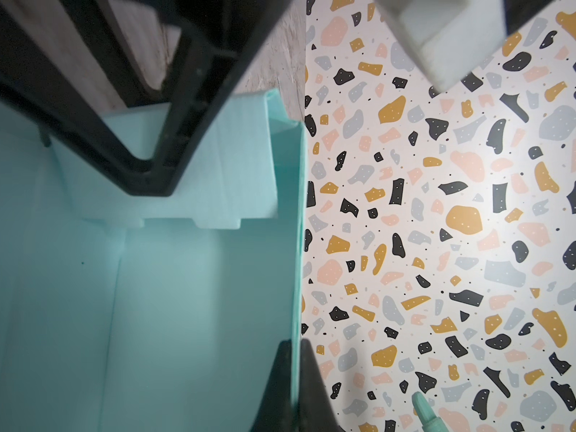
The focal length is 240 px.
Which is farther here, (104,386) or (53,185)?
(104,386)

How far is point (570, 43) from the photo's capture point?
16.23 inches

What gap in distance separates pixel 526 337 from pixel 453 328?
0.423 feet

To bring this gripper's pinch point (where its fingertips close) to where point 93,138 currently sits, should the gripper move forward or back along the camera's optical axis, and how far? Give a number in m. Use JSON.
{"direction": "back", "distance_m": 0.032}

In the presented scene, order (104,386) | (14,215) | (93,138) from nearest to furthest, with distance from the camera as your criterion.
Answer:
(93,138), (14,215), (104,386)

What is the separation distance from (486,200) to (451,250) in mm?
112

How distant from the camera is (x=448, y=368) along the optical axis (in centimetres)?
50.3

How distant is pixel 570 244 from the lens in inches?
17.26

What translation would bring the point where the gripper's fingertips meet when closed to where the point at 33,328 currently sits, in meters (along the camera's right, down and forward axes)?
(-0.104, -0.007, 0.006)

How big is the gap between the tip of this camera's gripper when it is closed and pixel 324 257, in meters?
0.47

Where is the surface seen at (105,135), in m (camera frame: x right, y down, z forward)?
(-0.050, -0.021, 0.068)

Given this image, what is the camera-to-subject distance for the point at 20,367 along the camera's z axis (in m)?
0.10

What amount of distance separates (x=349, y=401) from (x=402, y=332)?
20.0cm

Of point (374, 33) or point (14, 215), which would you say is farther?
point (374, 33)

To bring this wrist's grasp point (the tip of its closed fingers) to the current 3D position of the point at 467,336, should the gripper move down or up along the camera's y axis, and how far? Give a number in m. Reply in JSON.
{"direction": "down", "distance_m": 0.181}

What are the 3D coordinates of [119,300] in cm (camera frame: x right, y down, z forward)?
(-9.4, 4.4, 14.0)

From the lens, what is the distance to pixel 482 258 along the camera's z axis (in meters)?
0.47

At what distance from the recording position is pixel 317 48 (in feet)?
1.75

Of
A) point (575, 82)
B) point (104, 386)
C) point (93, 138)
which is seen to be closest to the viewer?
point (93, 138)

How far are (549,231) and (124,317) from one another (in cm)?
66.0

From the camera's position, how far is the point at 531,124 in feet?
1.44

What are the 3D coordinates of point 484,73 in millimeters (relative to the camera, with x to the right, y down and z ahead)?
(377, -255, 451)

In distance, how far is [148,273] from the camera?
0.463 feet

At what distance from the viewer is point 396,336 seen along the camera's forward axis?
20.75 inches

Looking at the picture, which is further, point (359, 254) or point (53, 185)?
point (359, 254)

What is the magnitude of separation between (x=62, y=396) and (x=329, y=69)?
59.5cm

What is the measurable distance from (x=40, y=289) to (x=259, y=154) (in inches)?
4.19
